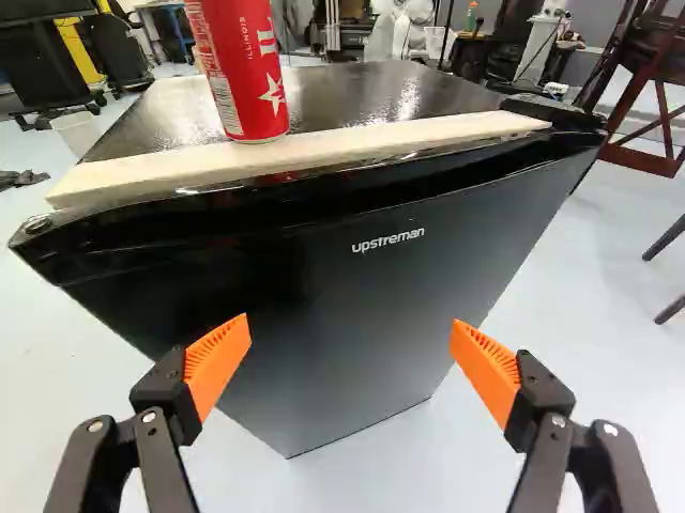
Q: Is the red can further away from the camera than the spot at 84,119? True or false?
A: false
